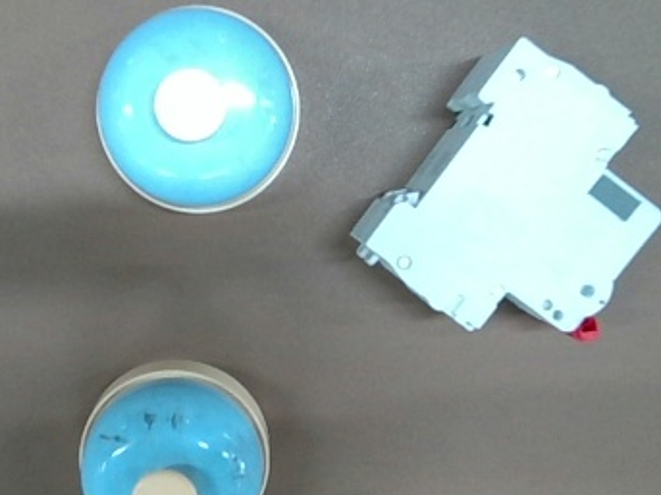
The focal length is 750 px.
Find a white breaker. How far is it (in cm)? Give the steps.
Pixel: (511, 185)
Endpoints: (449, 318), (608, 91)
Apparent span = sqrt((608 - 449)^2 + (318 - 91)^2) = 277 px
Real span: about 7.7 cm
Depth = focal length * real span / apparent span = 750 * 7.7 / 277 = 20.8 cm
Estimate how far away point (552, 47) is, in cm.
23.7
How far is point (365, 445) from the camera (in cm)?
25.9
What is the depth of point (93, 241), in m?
0.248
